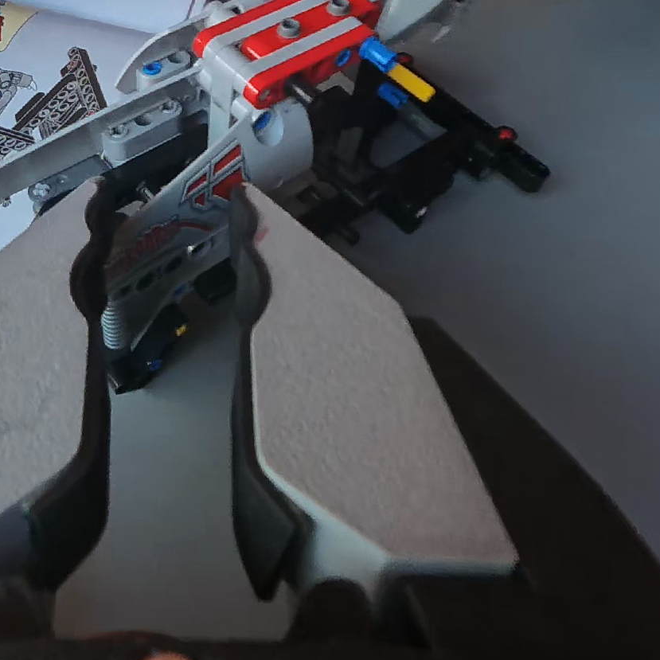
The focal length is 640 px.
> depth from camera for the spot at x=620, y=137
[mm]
~268 mm
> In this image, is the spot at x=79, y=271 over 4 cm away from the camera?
Yes
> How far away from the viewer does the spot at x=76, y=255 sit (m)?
~0.098 m
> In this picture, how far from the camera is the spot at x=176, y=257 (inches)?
~6.1 in
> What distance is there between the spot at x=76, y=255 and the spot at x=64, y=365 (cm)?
~2.5 cm
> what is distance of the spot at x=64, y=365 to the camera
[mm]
~80 mm
